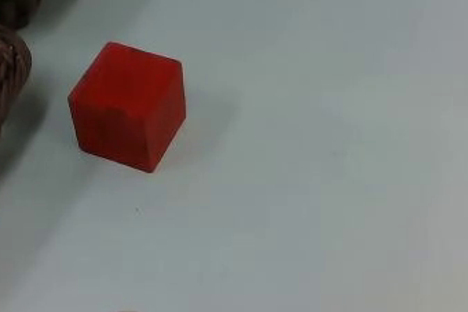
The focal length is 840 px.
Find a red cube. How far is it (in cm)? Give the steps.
Pixel: (128, 98)
Edge pixels: (110, 158), (144, 52)
Apparent span = √((144 - 110)² + (158 - 52)²) = 111 px
True span ≈ 6.5 cm
Depth = focal length × true span / apparent span = 840 × 6.5 / 111 = 49.2 cm
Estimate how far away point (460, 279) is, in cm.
43.5
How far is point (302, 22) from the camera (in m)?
0.566
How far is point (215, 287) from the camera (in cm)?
43.9
